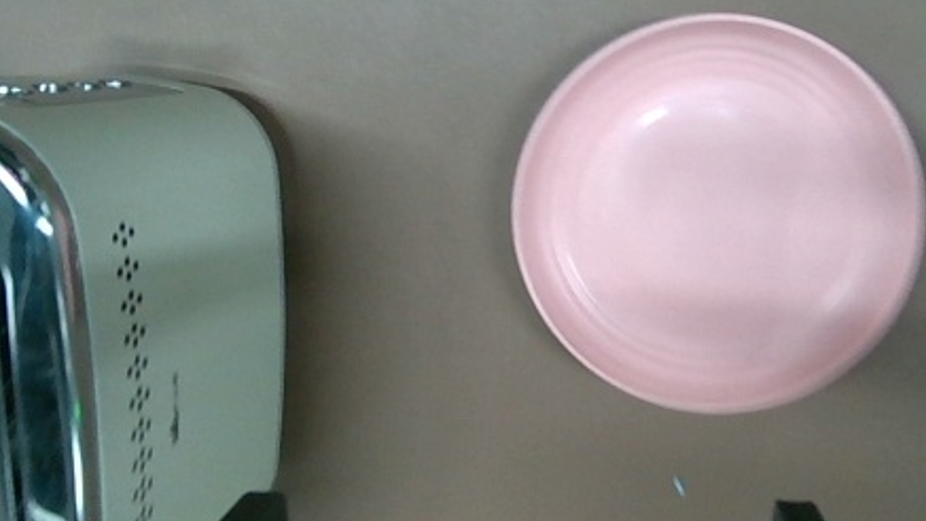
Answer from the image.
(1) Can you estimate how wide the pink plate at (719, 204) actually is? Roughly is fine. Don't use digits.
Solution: Twenty centimetres
